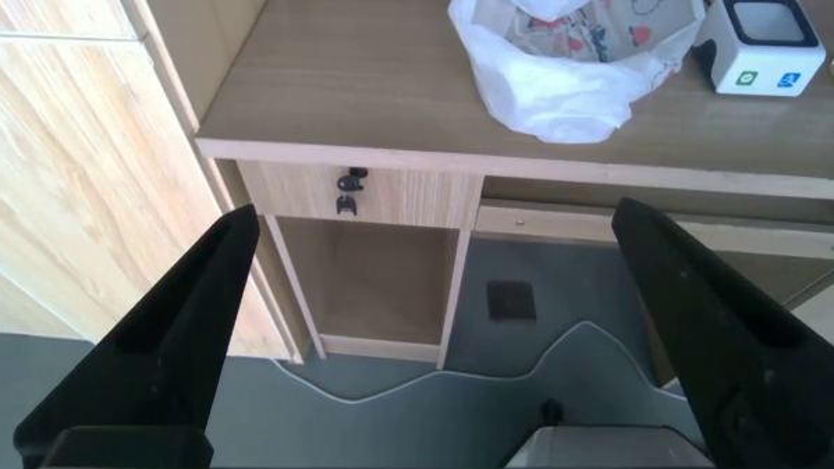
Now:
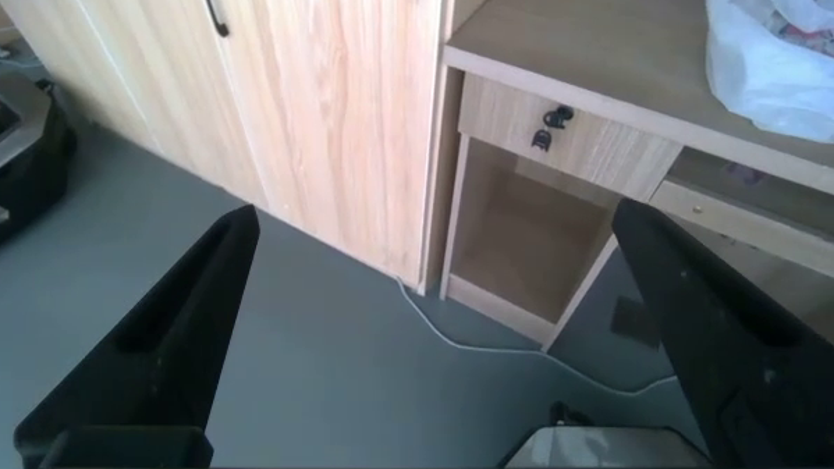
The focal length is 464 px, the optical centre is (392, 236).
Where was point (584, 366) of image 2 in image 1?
[480, 367]
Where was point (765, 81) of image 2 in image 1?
[531, 97]
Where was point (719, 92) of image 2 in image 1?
[496, 113]
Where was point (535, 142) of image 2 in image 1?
[340, 208]
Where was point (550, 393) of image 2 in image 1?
[459, 409]
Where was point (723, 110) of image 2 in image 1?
[507, 130]
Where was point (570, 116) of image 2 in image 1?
[365, 173]
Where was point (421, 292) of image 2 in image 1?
[298, 361]
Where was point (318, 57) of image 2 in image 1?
[50, 183]
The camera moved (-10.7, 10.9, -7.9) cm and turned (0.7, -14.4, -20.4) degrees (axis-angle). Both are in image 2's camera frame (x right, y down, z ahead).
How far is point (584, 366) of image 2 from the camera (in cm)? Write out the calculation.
Same point in image 1: (480, 367)
Lens distortion: small
Without the rotation = (480, 367) rotated by (-0.7, 14.4, 20.4) degrees = (549, 428)
Shift in y = 428 - 366 = 62 px
Pixels from centre = 428 - 236 = 192 px
Depth = (focal length * move down - pixels from centre * move ahead) / shift = (464 * 10.9 - 192 * (-7.9)) / 62 = (5057.6 - (-1516.8)) / 62 = 6574.4 / 62 = 106.0 cm
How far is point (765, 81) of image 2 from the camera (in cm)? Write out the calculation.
Same point in image 1: (531, 97)
Lens distortion: small
Without the rotation = (531, 97) rotated by (-0.7, 14.4, 20.4) degrees = (715, 172)
Shift in y = 172 - 81 = 91 px
Pixels from centre = 172 - 236 = -64 px
Depth = (focal length * move down - pixels from centre * move ahead) / shift = (464 * 10.9 - (-64) * (-7.9)) / 91 = (5057.6 - 505.6) / 91 = 4552 / 91 = 50.0 cm
